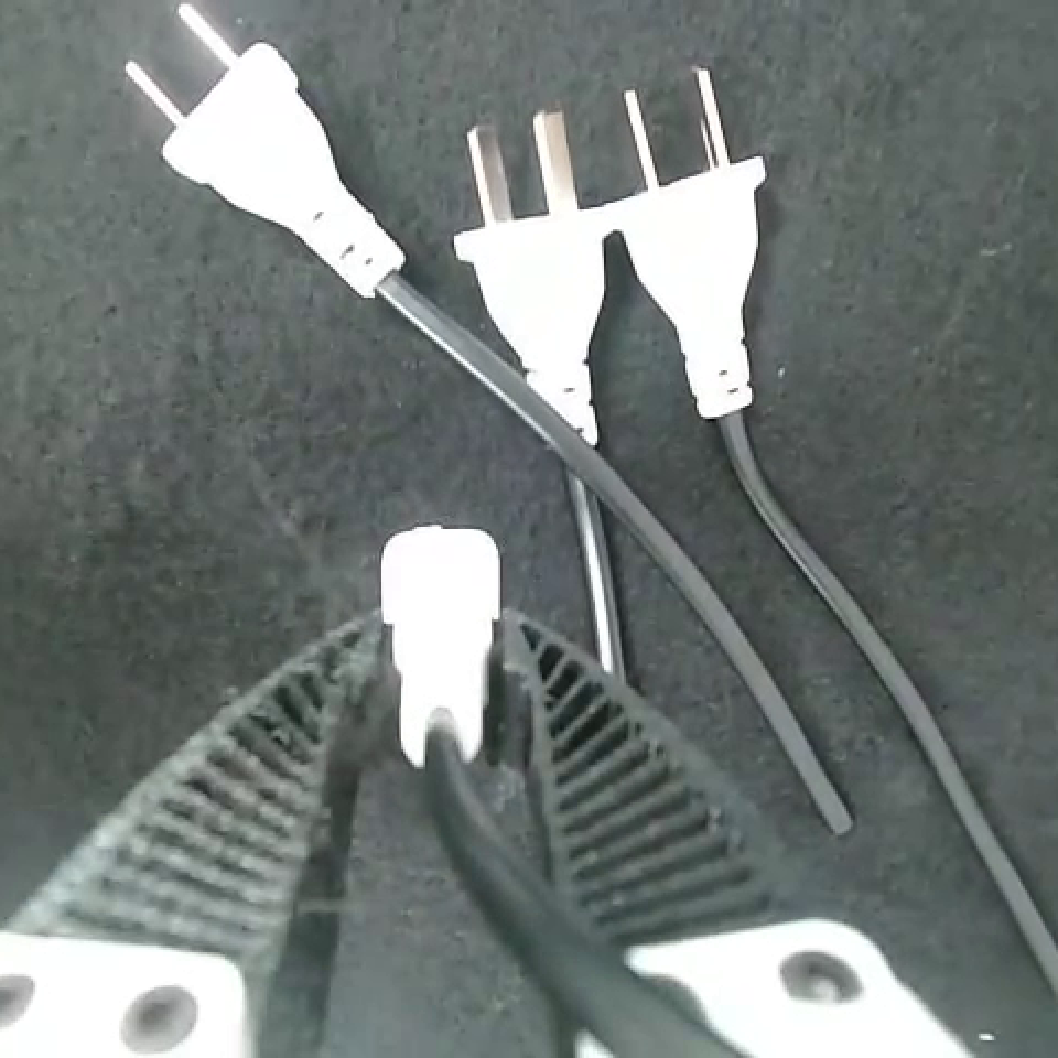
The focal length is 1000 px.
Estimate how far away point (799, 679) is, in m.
0.178
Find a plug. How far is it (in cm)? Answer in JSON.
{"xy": [437, 591], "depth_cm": 12.5}
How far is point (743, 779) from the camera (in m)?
0.182
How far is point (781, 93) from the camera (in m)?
0.162
